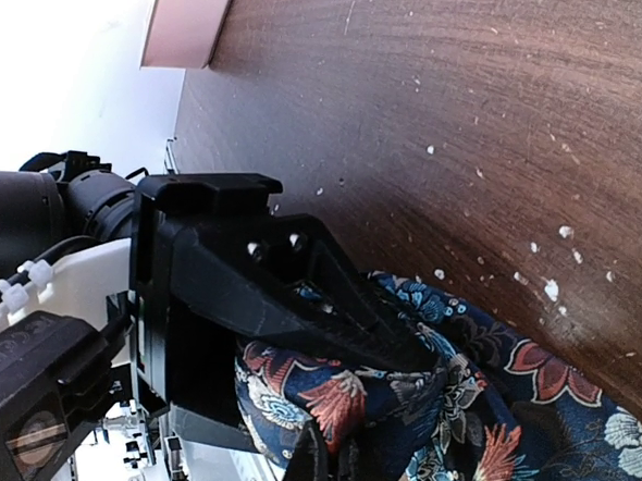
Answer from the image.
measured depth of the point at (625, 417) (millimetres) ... 59
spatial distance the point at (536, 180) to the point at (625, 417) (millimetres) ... 65
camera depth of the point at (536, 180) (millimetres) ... 86
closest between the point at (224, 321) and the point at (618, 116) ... point at (618, 116)
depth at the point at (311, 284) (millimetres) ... 129
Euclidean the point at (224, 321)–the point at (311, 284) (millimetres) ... 38
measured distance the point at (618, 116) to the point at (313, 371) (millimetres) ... 96
